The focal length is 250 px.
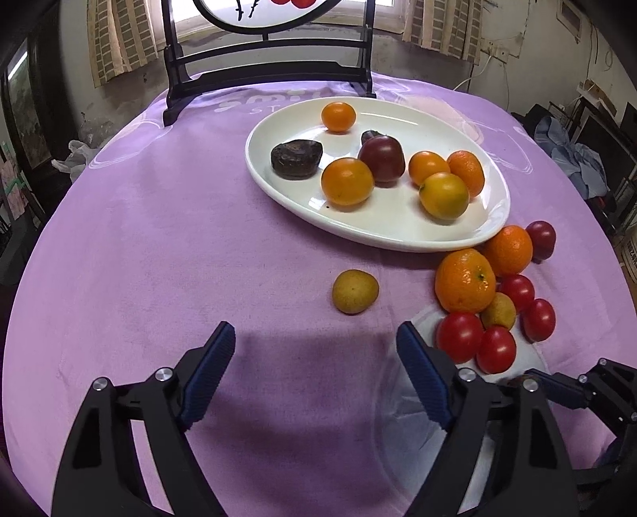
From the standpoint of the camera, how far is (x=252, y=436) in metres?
0.103

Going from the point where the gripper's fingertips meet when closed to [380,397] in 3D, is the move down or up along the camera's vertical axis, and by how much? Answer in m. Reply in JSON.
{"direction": "down", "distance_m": 0.041}

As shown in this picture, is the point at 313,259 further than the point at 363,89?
No

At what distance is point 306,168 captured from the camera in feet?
0.634

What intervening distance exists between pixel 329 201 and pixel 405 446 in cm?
17.7

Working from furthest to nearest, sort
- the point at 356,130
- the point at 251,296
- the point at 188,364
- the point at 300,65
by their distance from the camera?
the point at 300,65, the point at 356,130, the point at 251,296, the point at 188,364

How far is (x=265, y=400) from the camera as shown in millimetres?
115

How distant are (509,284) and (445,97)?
1.492ft

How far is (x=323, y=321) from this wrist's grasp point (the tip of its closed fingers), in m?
0.013

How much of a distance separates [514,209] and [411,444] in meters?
0.265

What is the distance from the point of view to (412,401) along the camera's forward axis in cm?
11.5

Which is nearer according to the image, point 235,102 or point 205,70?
point 235,102

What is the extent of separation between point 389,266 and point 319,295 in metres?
0.053

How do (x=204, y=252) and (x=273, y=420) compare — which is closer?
(x=273, y=420)

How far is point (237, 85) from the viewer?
0.340 metres

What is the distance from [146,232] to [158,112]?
1.088 feet

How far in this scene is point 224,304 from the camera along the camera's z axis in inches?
5.72

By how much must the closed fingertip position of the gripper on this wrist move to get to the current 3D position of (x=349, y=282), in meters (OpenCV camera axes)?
(0.020, -0.023, 0.005)

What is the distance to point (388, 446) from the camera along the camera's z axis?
101 millimetres

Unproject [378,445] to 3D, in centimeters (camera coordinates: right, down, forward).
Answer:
(3.4, 9.9, 10.1)

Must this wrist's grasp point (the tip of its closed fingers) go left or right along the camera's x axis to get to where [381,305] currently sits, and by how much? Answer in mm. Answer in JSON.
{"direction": "right", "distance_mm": 42}

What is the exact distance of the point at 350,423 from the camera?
109 millimetres

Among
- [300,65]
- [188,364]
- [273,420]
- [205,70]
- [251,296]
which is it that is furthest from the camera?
[205,70]

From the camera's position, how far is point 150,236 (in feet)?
0.565

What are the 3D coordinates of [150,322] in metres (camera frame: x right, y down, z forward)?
(-0.110, 0.041, 0.134)

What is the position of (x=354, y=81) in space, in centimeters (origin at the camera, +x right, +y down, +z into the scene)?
(7.0, -32.2, 34.6)

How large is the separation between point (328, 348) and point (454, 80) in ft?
4.076
